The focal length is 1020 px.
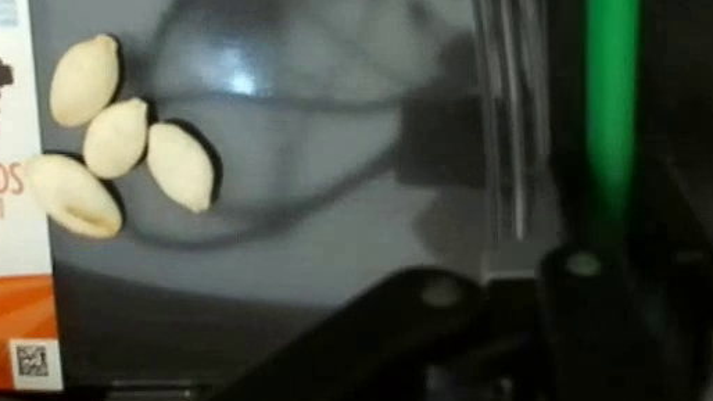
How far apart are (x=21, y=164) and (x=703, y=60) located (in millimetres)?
142

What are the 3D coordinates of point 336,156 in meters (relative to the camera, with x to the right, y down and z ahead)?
(-0.004, -0.009, 0.209)

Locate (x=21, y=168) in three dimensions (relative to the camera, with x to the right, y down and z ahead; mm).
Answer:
(-71, -7, 221)

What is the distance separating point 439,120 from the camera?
20.3cm

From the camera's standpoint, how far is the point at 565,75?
0.644 feet

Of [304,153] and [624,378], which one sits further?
[304,153]

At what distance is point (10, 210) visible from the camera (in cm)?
22.4

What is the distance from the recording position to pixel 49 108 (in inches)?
8.53

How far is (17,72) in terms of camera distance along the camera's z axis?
0.709ft

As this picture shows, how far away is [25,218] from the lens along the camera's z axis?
22.4 cm

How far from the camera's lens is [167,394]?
0.23 metres

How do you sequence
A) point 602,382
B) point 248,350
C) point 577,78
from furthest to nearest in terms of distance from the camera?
point 248,350 → point 577,78 → point 602,382

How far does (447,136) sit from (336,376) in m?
0.10

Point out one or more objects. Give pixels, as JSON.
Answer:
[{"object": "flat clear seed container", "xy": [311, 182]}]

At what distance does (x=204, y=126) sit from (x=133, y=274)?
0.119 ft

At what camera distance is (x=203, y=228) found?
0.22 meters

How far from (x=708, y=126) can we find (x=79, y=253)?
0.13 meters

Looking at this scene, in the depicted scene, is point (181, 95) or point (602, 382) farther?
point (181, 95)
